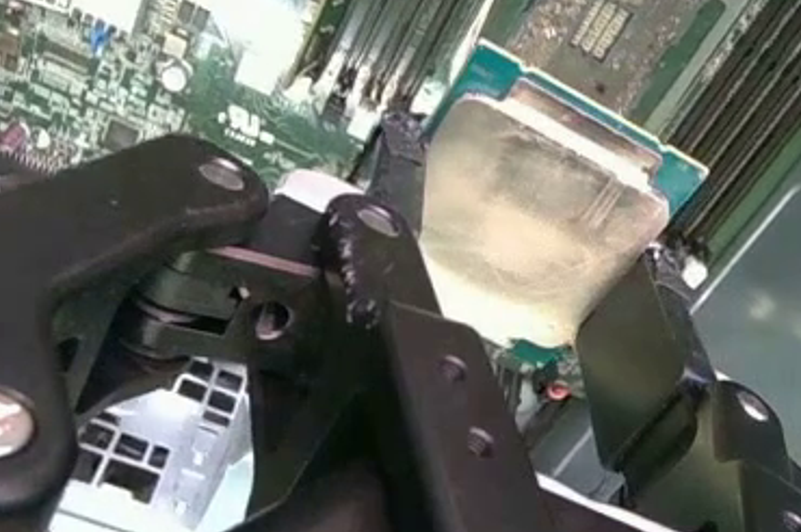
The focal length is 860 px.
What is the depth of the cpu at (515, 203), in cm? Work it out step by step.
Actual span ≈ 4.0 cm
Opposite edges: (428, 153), (626, 268)
Span in the image = √((626 - 428)² + (268 - 153)²) = 229 px
Distance from the camera = focal length · actual span / span in the image = 860 · 4.0 / 229 = 15.0 cm
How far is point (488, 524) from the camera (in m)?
0.069
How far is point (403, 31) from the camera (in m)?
0.282
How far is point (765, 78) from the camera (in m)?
0.291
